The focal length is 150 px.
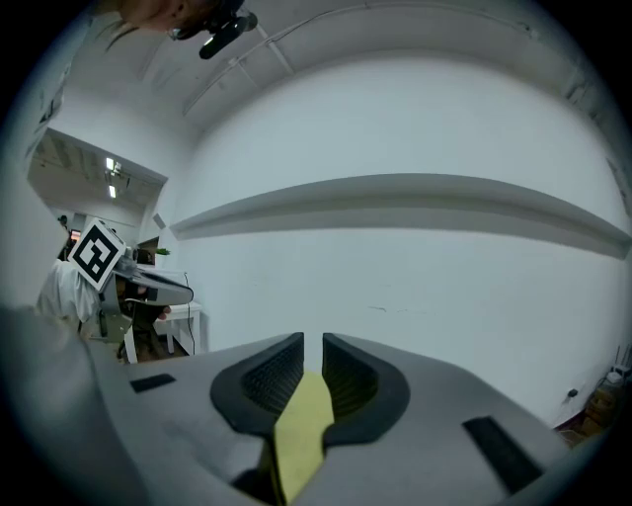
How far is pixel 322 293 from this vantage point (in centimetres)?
66.8

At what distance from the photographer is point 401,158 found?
1.481 ft

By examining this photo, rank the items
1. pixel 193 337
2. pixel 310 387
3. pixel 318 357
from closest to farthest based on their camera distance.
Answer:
pixel 310 387, pixel 318 357, pixel 193 337

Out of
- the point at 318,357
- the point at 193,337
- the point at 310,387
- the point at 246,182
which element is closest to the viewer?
the point at 310,387

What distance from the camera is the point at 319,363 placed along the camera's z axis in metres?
0.618

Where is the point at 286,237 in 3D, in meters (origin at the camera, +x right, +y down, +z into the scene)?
(-0.163, -0.097, 0.788)

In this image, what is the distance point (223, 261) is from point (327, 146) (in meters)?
0.987

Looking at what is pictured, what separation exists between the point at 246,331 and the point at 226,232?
0.718 meters

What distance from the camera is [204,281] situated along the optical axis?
106.6 centimetres

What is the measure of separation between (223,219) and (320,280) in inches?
37.08

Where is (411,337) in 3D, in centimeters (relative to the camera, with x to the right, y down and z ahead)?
(37.6, 32.7, 49.4)

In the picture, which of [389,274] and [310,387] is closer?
[310,387]

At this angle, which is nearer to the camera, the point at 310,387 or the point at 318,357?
the point at 310,387

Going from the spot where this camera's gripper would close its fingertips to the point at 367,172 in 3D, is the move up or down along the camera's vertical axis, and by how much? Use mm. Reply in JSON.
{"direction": "up", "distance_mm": 362}

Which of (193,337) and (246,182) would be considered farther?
(193,337)

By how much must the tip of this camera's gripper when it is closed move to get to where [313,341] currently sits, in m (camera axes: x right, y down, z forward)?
(-0.010, 0.352, 0.542)

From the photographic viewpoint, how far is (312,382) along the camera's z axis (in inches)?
15.83

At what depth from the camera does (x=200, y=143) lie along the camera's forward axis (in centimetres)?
140.6

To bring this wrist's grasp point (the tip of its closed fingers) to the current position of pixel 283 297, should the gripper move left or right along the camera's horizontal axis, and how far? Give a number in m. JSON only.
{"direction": "left", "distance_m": 0.164}

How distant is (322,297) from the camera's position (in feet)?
2.178

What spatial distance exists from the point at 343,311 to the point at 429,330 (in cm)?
36.5

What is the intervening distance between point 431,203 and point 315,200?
542 millimetres

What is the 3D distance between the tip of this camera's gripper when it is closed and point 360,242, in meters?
0.574

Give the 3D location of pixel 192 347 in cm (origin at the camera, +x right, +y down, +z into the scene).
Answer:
(-125.2, 91.8, 108.7)

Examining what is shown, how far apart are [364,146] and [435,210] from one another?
401 mm

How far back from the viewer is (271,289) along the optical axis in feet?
2.565

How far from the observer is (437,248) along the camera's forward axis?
1.652 feet
